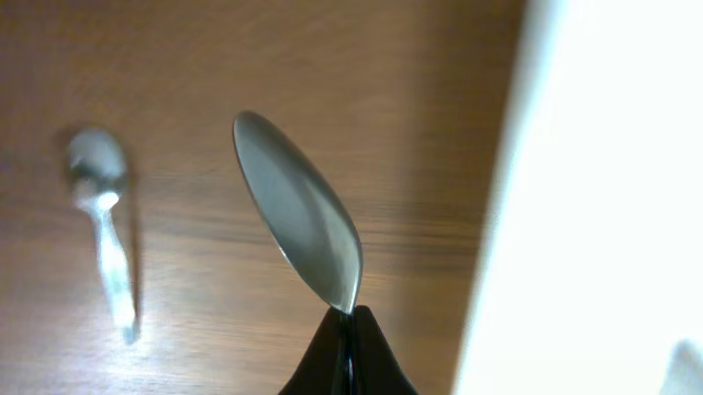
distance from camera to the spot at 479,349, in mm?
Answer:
Approx. 245 millimetres
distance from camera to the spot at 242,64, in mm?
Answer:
Approx. 187 millimetres
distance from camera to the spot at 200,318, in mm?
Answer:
Approx. 233 millimetres
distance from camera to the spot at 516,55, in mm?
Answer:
Approx. 189 millimetres
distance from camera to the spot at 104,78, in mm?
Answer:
Approx. 187 millimetres
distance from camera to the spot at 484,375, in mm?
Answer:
Approx. 252 millimetres
